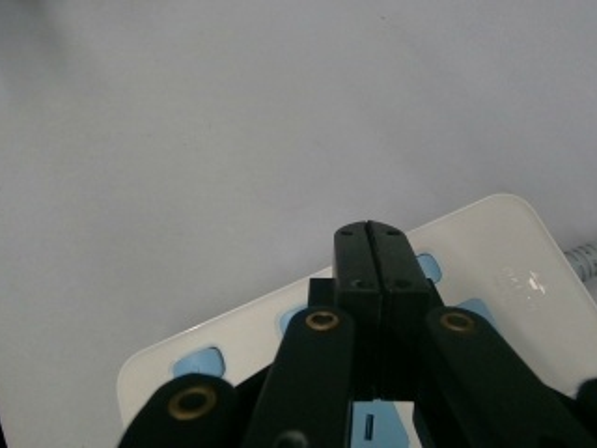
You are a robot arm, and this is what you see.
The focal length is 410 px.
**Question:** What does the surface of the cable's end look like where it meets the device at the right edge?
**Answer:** It is grey and ridged.

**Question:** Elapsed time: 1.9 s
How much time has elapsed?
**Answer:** The elapsed time is 1.9 s.

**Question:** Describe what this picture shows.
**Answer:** A closed black gripper hovers over a white device with light blue parts and a cord, lying on a plain pale grey surface.

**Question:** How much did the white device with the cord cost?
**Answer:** The photo doesn't show its price, so I can't tell.

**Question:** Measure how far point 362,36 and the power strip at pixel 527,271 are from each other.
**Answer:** approximately 14.8 cm

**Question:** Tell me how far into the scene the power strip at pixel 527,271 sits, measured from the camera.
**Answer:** approximately 13.3 cm

